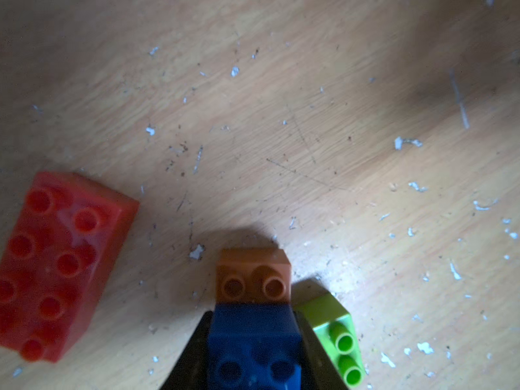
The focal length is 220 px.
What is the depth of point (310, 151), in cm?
10.0
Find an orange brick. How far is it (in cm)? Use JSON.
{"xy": [253, 272], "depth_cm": 8.5}
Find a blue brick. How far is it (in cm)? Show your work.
Location: (255, 339)
Edge pixels: (208, 346), (301, 346)
Size in the image = 301 - 208 = 93 px
Actual size: about 3.0 cm
Depth = focal length * actual size / size in the image = 220 * 3.0 / 93 = 7.1 cm
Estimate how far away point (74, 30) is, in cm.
8.2
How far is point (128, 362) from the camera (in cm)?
9.9
